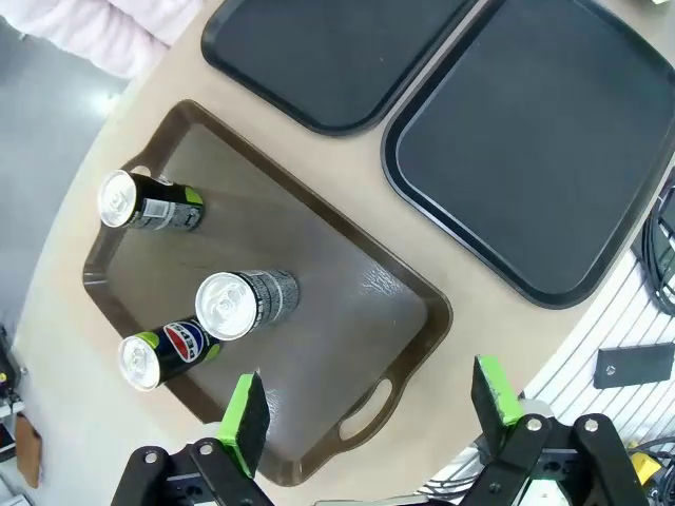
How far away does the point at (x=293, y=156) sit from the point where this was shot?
38.5 centimeters.
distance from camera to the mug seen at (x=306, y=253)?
I'd need a view that shows the mug, and this one doesn't.
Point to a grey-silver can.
(x=248, y=302)
